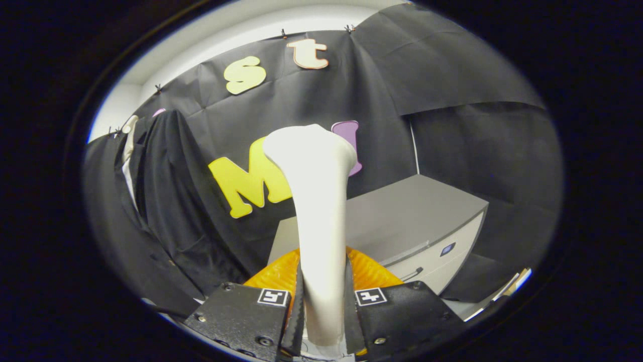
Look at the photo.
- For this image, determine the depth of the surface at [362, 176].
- around 0.855 meters
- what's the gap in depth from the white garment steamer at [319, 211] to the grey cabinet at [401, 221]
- around 0.218 meters
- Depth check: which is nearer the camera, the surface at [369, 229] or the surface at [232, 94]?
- the surface at [369, 229]
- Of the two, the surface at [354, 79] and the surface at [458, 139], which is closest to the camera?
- the surface at [458, 139]
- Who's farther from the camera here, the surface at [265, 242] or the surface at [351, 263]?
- the surface at [265, 242]
